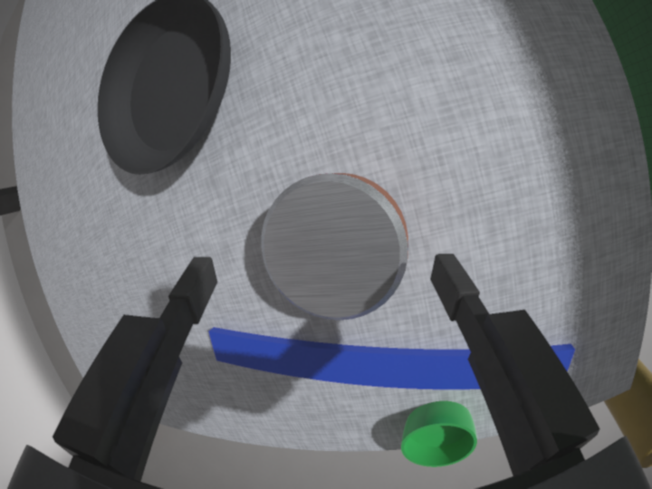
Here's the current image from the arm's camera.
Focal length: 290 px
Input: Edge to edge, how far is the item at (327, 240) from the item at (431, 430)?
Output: 10.6 cm
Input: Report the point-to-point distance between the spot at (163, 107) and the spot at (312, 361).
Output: 24.0 cm
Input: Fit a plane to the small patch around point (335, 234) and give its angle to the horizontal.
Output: 0 degrees
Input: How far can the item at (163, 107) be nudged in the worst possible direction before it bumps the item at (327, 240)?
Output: 7.2 cm
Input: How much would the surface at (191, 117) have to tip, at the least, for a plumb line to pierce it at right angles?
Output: 0 degrees
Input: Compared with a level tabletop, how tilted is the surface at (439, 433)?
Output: 0 degrees
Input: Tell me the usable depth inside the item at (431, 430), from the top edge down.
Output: 2.1 cm
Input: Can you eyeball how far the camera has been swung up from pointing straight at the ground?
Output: 22 degrees
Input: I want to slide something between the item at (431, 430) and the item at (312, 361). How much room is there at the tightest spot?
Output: 1.8 cm
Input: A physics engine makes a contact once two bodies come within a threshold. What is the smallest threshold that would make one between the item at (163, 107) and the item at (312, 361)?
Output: 14.0 cm
